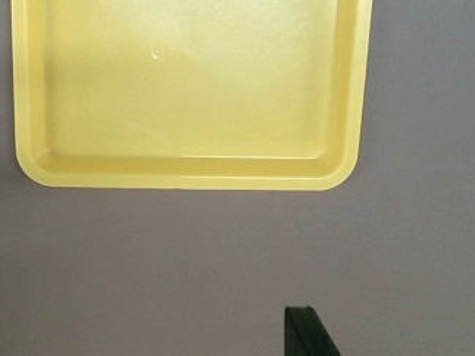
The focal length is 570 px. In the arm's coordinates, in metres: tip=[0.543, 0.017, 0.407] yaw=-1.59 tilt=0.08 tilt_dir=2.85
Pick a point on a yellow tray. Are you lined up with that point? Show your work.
Yellow tray: at (191, 38)
Spot straight below the gripper: (148, 93)
Gap right in the image ~ 0.042 m
Gap up in the image ~ 0.053 m
Image right, in the arm's axes = (cos(yaw), sin(yaw)) = (cos(-1.59), sin(-1.59)) = (-0.019, -1.000)
Image up, in the arm's axes = (-sin(yaw), cos(yaw)) = (1.000, -0.019)
Move = gap right * image right + gap up * image up = 0.042 * (-0.019, -1.000) + 0.053 * (1.000, -0.019) = (0.052, -0.043) m
Target = tip + move = (0.543, 0.017) + (0.052, -0.043) = (0.595, -0.026) m
Distance to move = sqrt(0.052**2 + (-0.043)**2) = 0.067 m
Lined up (within 0.02 m)? 0.067 >= 0.02, so no
